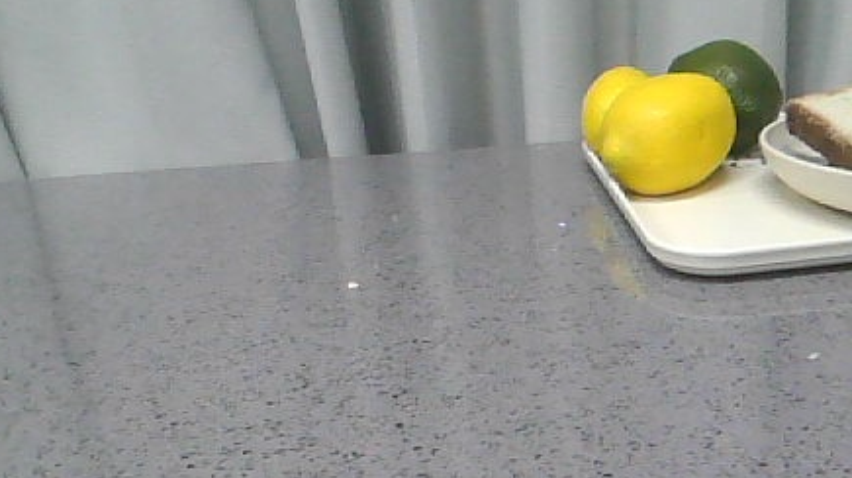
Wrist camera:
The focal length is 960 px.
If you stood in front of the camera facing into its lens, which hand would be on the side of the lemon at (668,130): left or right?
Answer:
left
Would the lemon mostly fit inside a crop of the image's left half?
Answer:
no
